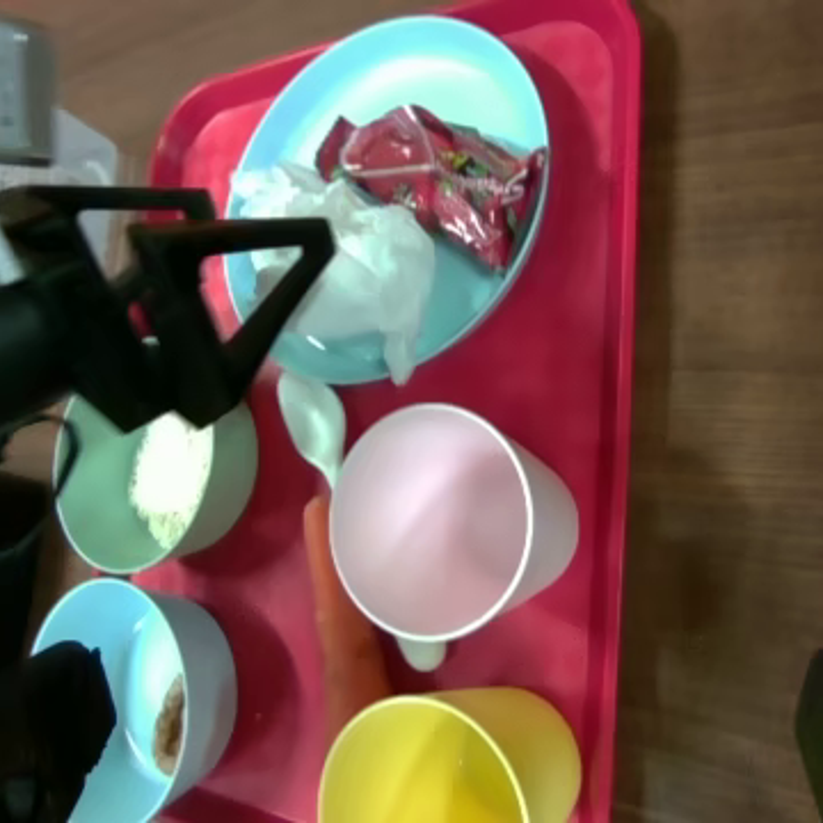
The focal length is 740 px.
**Which of the yellow cup at (449, 755) or the pink cup at (456, 522) has the larger y coordinate if y increases downward in the image?
a) the yellow cup b) the pink cup**
a

**A scanner reads this picture one horizontal line at a time, beginning with the bottom line. Which of the pink cup at (456, 522) or the yellow cup at (449, 755) does it reach first?
a) the yellow cup b) the pink cup**
a

